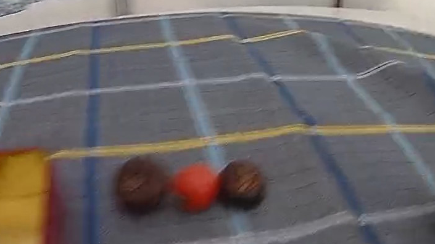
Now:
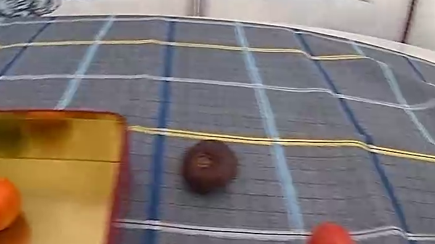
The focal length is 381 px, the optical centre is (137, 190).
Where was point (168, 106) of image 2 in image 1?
[99, 121]
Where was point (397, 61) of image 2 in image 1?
[333, 29]
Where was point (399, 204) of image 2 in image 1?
[348, 186]
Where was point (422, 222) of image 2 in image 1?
[375, 200]
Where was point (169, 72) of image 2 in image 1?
[97, 83]
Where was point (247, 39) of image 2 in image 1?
[174, 33]
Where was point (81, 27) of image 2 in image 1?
[5, 48]
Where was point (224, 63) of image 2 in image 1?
[152, 64]
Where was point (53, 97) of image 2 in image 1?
out of view
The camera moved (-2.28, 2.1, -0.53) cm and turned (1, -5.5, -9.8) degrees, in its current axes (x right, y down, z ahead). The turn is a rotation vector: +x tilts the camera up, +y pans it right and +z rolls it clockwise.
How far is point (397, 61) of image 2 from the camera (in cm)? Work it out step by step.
In image 1: (333, 29)
Lens distortion: too large to triangulate
Estimated depth ≈ 49.5 cm
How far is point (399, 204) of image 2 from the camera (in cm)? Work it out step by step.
In image 1: (348, 186)
Lens distortion: too large to triangulate
Estimated depth ≈ 26.4 cm
